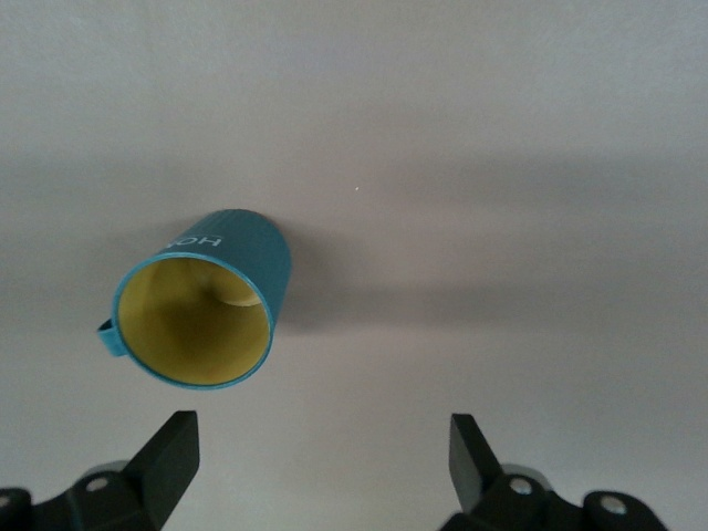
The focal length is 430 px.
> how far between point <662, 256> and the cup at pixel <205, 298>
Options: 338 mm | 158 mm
338 mm
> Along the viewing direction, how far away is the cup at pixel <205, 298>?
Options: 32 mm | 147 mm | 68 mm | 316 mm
316 mm
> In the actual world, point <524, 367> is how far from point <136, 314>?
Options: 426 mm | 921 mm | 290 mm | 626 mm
290 mm
